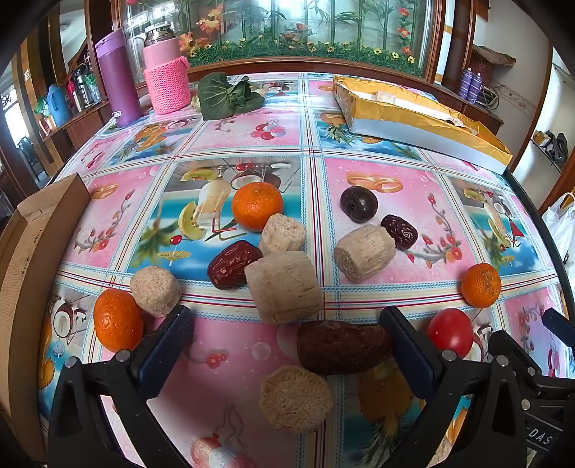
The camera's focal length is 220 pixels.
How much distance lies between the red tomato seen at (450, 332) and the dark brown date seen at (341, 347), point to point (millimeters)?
59mm
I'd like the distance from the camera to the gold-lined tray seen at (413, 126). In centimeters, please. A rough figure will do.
20cm
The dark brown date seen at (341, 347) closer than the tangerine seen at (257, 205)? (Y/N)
Y
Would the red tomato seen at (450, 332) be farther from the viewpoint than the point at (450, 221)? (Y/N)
N
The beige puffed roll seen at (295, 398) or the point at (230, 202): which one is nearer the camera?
the beige puffed roll seen at (295, 398)
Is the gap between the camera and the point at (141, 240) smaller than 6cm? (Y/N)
N
